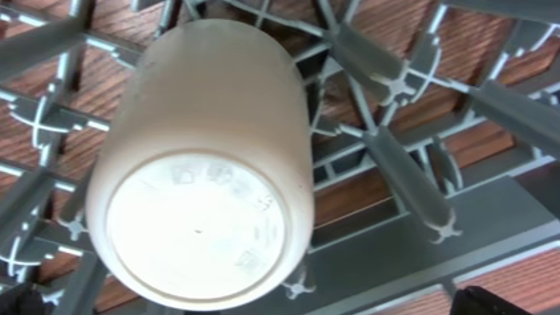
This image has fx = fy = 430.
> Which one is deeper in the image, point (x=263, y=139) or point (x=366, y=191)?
point (x=366, y=191)
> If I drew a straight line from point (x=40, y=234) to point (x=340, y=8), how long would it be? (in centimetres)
18.8 cm
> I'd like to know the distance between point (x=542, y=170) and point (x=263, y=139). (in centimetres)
18.4 cm
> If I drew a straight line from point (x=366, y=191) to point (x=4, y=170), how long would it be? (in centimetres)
18.5 cm
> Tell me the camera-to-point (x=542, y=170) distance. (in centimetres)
22.1 cm
